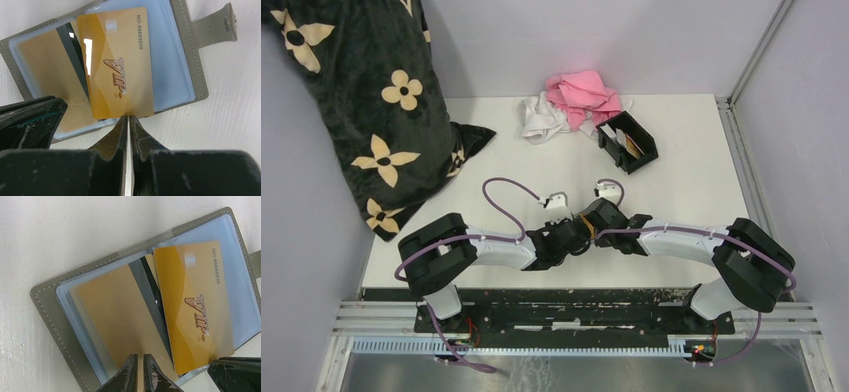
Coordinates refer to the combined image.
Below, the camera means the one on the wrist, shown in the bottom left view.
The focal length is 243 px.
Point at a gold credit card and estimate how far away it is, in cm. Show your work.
Location: (193, 312)
Opposite edges: (185, 244), (206, 364)
Apparent size = √((206 − 185)² + (364 − 244)²) = 122 px
Real size ≈ 8.4 cm
Distance = focal length × real size ÷ apparent size = 243 × 8.4 ÷ 122 = 16.7 cm
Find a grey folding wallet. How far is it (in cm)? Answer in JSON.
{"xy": [48, 314], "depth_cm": 13.6}
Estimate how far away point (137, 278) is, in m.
0.150
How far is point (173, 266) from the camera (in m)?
0.157
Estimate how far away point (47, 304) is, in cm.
13.5
